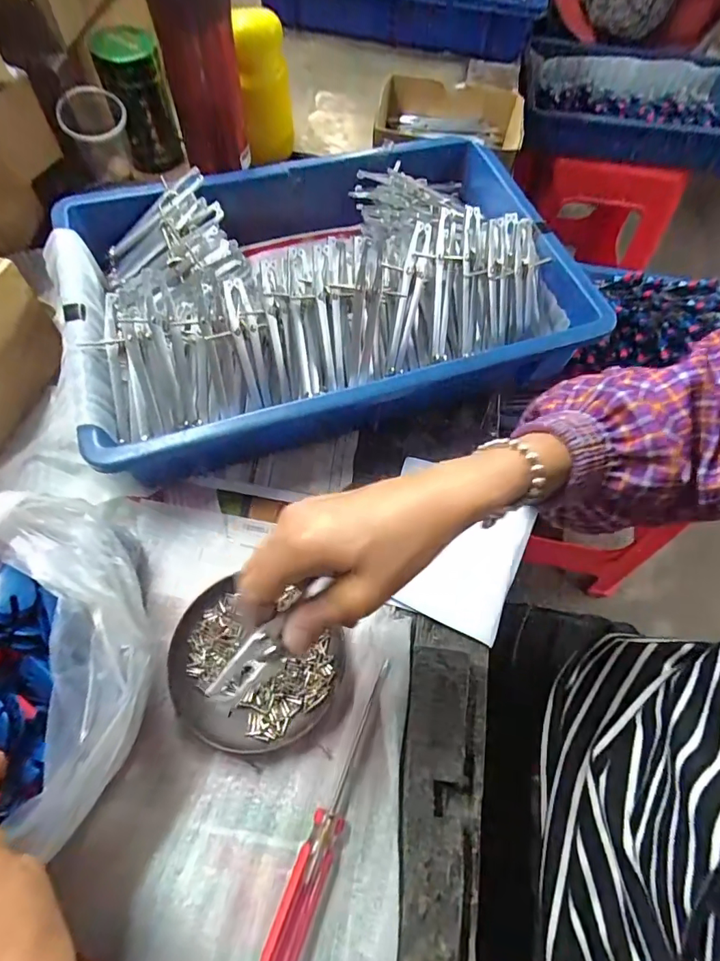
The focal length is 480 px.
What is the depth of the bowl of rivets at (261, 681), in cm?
33.9
